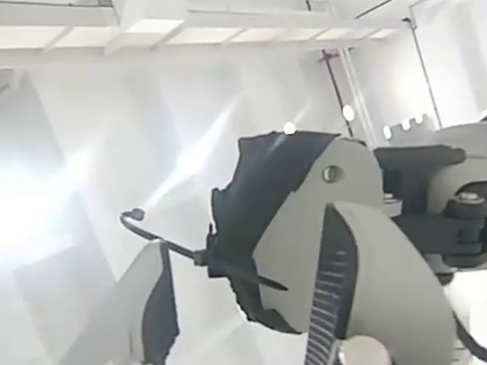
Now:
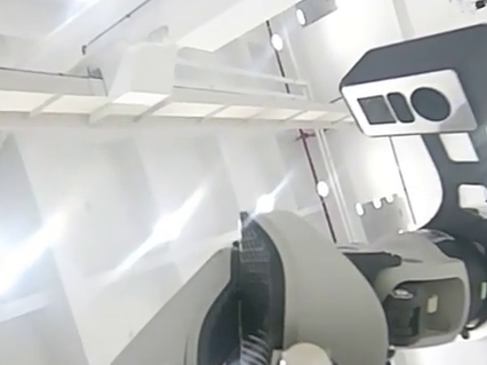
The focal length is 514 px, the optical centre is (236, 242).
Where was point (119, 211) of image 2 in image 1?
[141, 146]
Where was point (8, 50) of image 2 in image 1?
out of view
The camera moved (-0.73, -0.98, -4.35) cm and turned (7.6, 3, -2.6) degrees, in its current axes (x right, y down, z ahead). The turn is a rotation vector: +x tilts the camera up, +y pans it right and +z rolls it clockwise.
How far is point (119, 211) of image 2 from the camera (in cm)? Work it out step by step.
Same point in image 1: (141, 146)
Lens distortion: small
Without the rotation = (141, 146) rotated by (-7.6, -3, 2.6) degrees = (118, 210)
Parallax in x = 118 - 119 = -1 px, too small to triangulate
Depth by eye: about 578.5 cm
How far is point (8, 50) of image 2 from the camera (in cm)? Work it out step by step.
Same point in image 1: out of view, so can't triangulate
Depth by eye: about 477.2 cm
